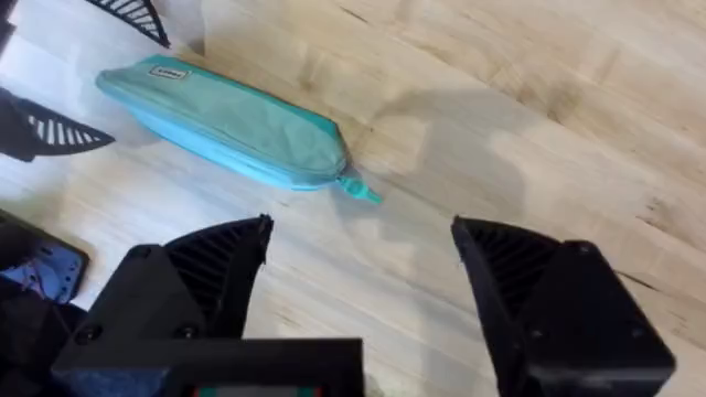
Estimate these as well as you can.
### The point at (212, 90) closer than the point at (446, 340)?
Yes.

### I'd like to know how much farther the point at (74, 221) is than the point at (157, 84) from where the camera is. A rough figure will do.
108 millimeters.

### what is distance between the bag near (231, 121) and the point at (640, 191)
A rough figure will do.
413 millimeters.

